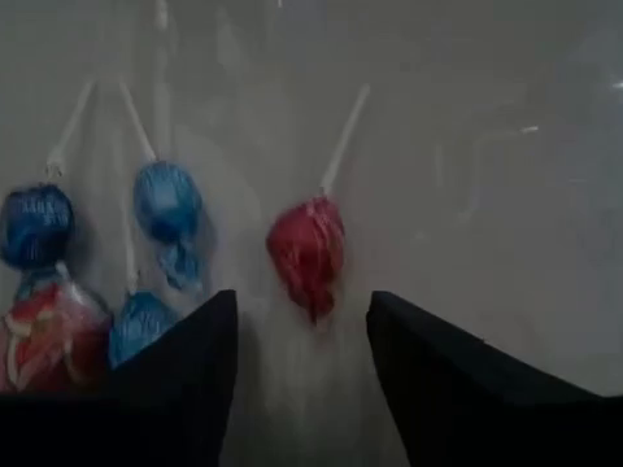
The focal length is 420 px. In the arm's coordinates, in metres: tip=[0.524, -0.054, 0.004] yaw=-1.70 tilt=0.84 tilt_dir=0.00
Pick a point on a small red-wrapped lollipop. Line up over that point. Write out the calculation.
Small red-wrapped lollipop: at (306, 254)
Where the gripper would land: (310, 307)
Gap right in the image ≈ 0.001 m
Gap up in the image ≈ 0.009 m
Image right, in the arm's axes = (cos(yaw), sin(yaw)) = (cos(-1.70), sin(-1.70)) = (-0.129, -0.992)
Image up, in the arm's axes = (-sin(yaw), cos(yaw)) = (0.992, -0.129)
Move = gap right × image right + gap up × image up = 0.001 × (-0.129, -0.992) + 0.009 × (0.992, -0.129) = (0.009, -0.002) m
Target = tip + move = (0.524, -0.054) + (0.009, -0.002) = (0.533, -0.056) m
Length of the move = √(0.009² + (-0.002)²) = 0.009 m
Lined up before moving (within 0.02 m)? 0.009 < 0.02, so yes
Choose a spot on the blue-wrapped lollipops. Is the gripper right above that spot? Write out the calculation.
Blue-wrapped lollipops: at (168, 208)
Where the gripper would land: (310, 307)
Gap right in the image ≈ -0.037 m
Gap up in the image ≈ 0.025 m
Image right, in the arm's axes = (cos(yaw), sin(yaw)) = (cos(-1.70), sin(-1.70)) = (-0.129, -0.992)
Image up, in the arm's axes = (-sin(yaw), cos(yaw)) = (0.992, -0.129)
Move = gap right × image right + gap up × image up = -0.037 × (-0.129, -0.992) + 0.025 × (0.992, -0.129) = (0.030, 0.033) m
Target = tip + move = (0.524, -0.054) + (0.030, 0.033) = (0.554, -0.021) m
Length of the move = √(0.030² + 0.033²) = 0.045 m
Lined up (within 0.02 m)? 0.045 ≥ 0.02, so no
